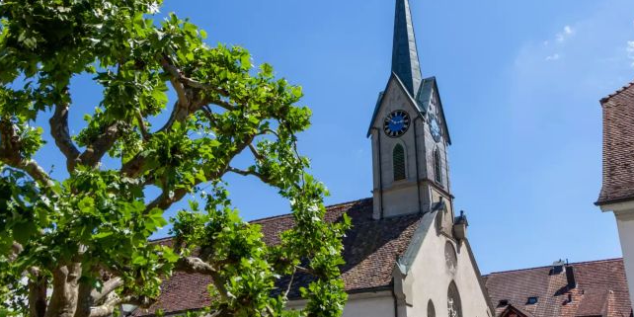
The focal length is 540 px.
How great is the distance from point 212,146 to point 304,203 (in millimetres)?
3161

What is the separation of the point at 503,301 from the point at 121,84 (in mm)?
38317

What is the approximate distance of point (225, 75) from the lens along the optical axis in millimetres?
10998

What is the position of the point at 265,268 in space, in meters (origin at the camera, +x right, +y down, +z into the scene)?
(-1.05, 2.22, 11.09)

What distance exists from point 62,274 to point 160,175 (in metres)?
2.21

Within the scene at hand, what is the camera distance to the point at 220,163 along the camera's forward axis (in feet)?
36.7

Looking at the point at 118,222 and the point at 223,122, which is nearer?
the point at 118,222

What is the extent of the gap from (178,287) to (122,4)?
22297 millimetres

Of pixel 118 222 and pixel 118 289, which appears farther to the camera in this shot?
pixel 118 289

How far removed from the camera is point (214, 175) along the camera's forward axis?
11793 mm

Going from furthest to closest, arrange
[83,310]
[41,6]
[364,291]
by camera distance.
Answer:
[364,291] > [83,310] > [41,6]

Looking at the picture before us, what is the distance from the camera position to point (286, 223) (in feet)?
92.7

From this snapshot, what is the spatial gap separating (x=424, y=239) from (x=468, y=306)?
5.06 meters

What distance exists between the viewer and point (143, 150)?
31.6 feet

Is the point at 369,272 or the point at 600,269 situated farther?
the point at 600,269

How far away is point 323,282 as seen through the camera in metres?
12.7

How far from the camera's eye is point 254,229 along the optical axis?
11.9m

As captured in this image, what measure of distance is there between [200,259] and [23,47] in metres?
6.59

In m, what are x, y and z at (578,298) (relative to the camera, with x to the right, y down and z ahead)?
(17.03, 9.15, 35.11)

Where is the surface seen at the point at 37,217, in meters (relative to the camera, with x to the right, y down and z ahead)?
(-2.71, 0.57, 5.34)

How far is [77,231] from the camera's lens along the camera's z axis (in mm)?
6220

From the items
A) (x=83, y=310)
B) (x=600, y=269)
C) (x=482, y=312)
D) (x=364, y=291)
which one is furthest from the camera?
(x=600, y=269)

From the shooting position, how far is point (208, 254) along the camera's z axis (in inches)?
468
